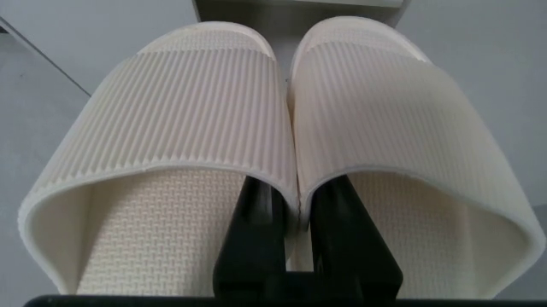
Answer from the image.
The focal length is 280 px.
| camera distance the surface at (26, 86) minus the surface at (96, 77) | 12 in. |
| the surface at (26, 98) distance from lens | 29 in. |
| range to the surface at (16, 295) | 23 in. |
| the surface at (24, 278)/the surface at (20, 87) closer to camera | The surface at (24, 278). |
| the surface at (185, 19) range from camera | 13 in. |
| the surface at (16, 295) → the surface at (96, 77) length | 20 in. |
